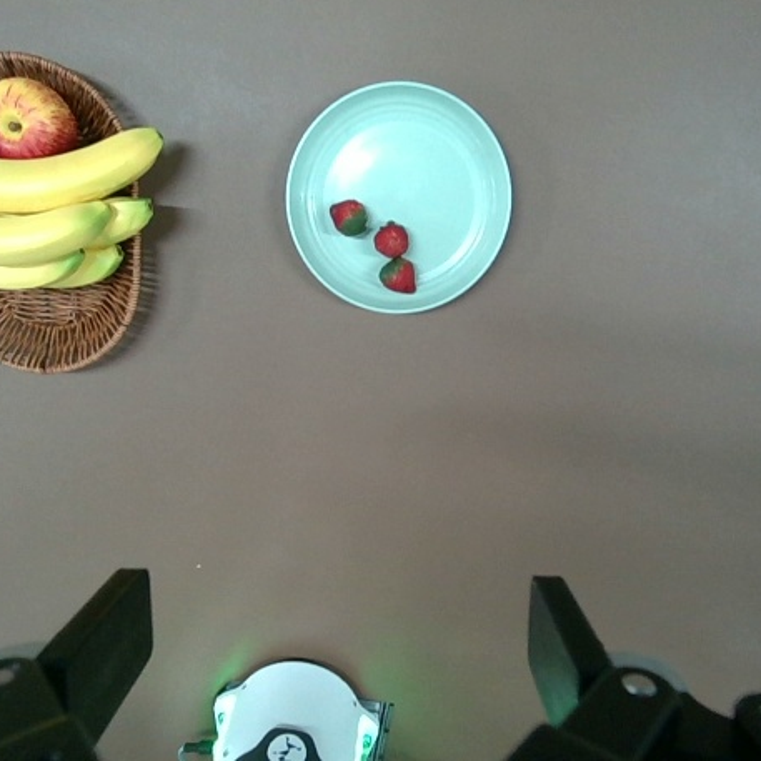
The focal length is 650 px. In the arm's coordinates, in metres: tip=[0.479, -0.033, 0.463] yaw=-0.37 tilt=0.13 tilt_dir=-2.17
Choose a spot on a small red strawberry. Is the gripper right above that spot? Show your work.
Small red strawberry: at (348, 212)
Spot straight below the gripper: (385, 327)
Gap right in the picture ≈ -0.030 m
Gap up in the picture ≈ 0.107 m
Picture right, in the arm's axes = (cos(yaw), sin(yaw)) = (cos(-0.37), sin(-0.37)) = (0.932, -0.362)
Picture up, in the arm's axes = (-sin(yaw), cos(yaw)) = (0.362, 0.932)
Move = gap right × picture right + gap up × picture up = -0.030 × (0.932, -0.362) + 0.107 × (0.362, 0.932) = (0.011, 0.111) m
Goal = tip + move = (0.479, -0.033) + (0.011, 0.111) = (0.490, 0.078) m
Length of the move = √(0.011² + 0.111²) = 0.112 m
Lined up (within 0.02 m)? 0.112 ≥ 0.02, so no
